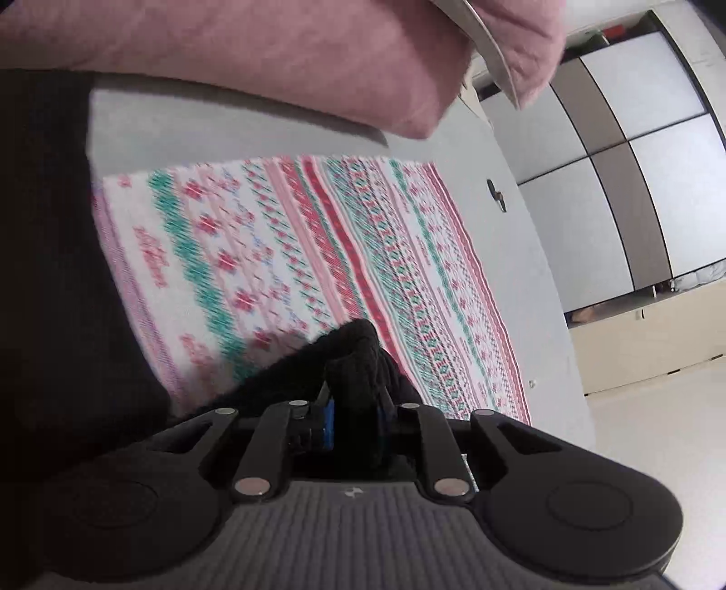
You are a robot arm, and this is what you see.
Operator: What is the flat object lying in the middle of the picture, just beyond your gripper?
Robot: It is a patterned cloth with colourful stripes on a white background.
Operator: If I'm looking through this camera, how far away is the spot at pixel 510,41? Round it.
Robot: 20 centimeters.
Operator: camera to the pink pillow at pixel 254,50 distance pls
Round it.
Robot: 17 centimeters.
Operator: Please tell me whether the spot at pixel 499,221 or the spot at pixel 364,147 is farther from the camera.
Robot: The spot at pixel 499,221.
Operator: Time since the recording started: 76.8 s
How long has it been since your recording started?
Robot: It has been 76.8 seconds since the recording started.
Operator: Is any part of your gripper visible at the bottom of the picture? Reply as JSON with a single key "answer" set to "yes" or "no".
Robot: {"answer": "yes"}
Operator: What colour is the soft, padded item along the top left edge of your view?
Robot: Dusty pink
